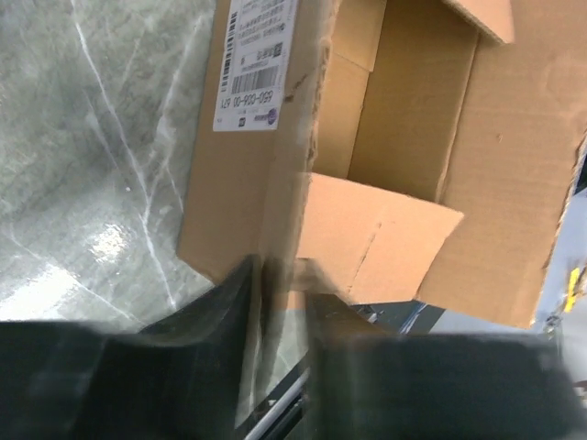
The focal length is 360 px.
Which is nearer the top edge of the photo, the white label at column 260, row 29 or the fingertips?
the white label at column 260, row 29
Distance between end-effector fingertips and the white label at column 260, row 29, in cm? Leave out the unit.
12
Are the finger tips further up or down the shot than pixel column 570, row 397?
up
